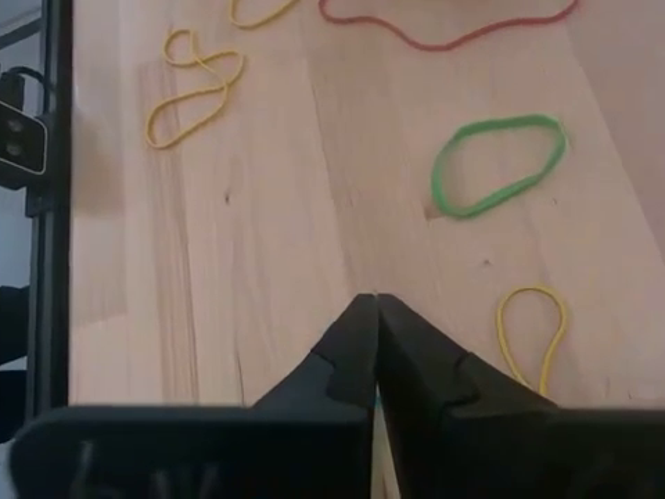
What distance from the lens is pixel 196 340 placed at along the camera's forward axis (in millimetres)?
250

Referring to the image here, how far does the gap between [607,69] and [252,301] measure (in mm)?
215

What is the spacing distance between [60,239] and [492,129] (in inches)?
11.08

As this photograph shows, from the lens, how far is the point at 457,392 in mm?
62

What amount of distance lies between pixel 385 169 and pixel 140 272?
0.16 meters

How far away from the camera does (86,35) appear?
350 mm

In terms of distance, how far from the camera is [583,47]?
22.6cm

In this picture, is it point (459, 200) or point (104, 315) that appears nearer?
point (459, 200)

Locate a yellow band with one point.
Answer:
[531,333]

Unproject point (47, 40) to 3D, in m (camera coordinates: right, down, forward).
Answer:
(-0.230, -0.169, 0.360)

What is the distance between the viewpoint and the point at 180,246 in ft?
0.89

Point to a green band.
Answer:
[498,164]

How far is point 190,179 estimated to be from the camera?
28.1 cm

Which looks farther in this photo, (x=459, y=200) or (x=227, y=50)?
(x=227, y=50)

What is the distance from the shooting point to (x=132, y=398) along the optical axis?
253 mm

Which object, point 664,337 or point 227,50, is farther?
point 227,50

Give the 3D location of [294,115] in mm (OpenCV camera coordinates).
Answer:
(-23, -80, 269)

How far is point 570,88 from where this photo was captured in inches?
8.75

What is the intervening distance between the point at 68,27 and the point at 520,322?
400 mm
